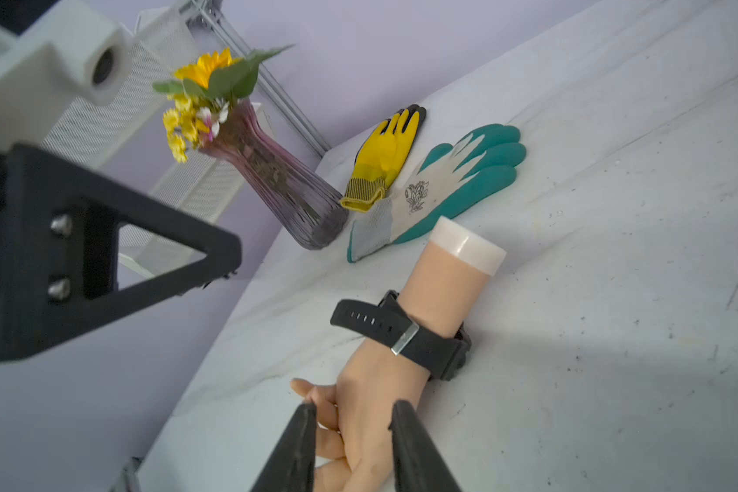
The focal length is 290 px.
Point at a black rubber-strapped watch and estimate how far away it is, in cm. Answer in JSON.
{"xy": [383, 322], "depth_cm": 19.7}
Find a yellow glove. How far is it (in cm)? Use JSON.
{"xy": [383, 153], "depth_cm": 48.3}
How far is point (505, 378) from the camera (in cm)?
19.6
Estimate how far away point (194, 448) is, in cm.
39.5
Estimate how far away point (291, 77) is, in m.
0.68
